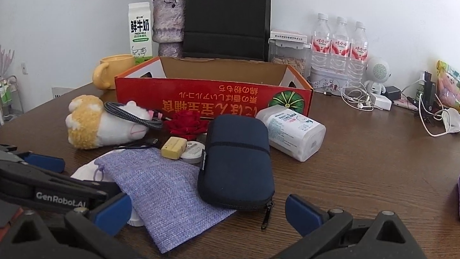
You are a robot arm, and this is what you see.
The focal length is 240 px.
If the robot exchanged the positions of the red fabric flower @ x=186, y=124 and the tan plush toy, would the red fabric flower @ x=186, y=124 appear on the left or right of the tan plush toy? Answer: Left.
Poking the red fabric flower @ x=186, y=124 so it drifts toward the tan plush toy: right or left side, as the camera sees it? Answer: Right.
